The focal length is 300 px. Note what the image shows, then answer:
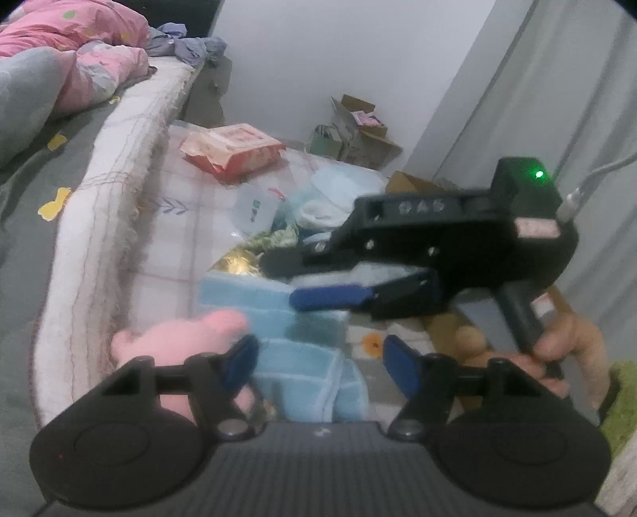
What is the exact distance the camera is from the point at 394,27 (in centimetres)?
146.9

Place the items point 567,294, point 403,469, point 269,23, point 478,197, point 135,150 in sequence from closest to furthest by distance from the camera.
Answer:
1. point 403,469
2. point 478,197
3. point 135,150
4. point 567,294
5. point 269,23

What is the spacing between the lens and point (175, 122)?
21.70 inches

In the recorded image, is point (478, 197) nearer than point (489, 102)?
Yes

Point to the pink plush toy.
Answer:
[175, 342]

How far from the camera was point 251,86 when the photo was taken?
64.17 inches

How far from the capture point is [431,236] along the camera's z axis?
0.425 ft

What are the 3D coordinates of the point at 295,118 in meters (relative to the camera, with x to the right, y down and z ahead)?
(-0.181, -1.050, 1.876)

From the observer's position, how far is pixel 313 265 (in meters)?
0.158

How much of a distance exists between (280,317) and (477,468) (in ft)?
0.677

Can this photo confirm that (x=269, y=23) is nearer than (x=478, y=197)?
No

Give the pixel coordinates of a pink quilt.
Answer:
(64, 49)

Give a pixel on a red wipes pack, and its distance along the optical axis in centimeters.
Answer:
[231,153], 43.1 centimeters

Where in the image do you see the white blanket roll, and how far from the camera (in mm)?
(100, 207), 228 mm

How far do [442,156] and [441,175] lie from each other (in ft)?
0.451

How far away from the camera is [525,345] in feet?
0.422

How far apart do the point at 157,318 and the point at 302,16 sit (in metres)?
1.957

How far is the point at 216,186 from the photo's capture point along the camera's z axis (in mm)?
442

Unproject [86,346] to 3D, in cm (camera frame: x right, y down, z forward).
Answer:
(-16.8, 5.7, 15.6)

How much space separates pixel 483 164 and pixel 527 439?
1.839 meters

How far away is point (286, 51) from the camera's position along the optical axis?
150.7 cm

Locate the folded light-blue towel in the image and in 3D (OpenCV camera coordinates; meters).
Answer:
[255,302], at (-0.057, 0.031, 0.253)
